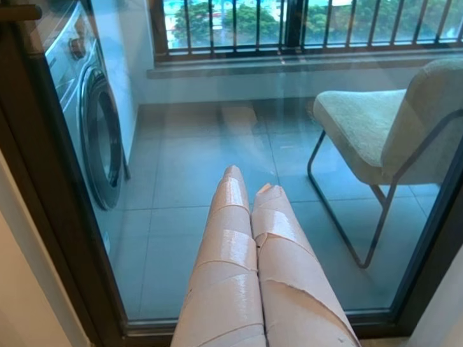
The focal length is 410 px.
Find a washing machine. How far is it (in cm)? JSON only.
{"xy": [73, 44], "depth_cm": 71.7}
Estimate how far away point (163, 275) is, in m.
1.18
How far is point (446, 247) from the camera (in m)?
1.05
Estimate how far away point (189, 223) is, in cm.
103.7
